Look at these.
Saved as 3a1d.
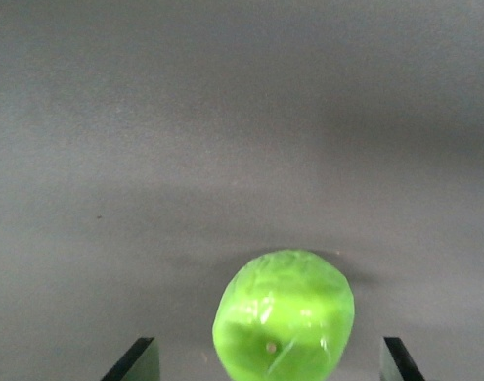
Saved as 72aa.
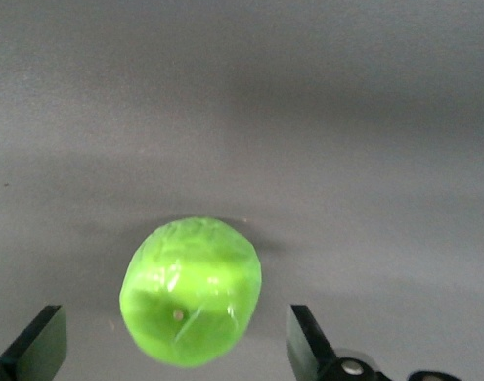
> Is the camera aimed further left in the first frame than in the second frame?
yes
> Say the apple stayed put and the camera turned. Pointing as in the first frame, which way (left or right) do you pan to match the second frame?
right
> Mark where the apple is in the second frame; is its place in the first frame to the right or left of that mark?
right
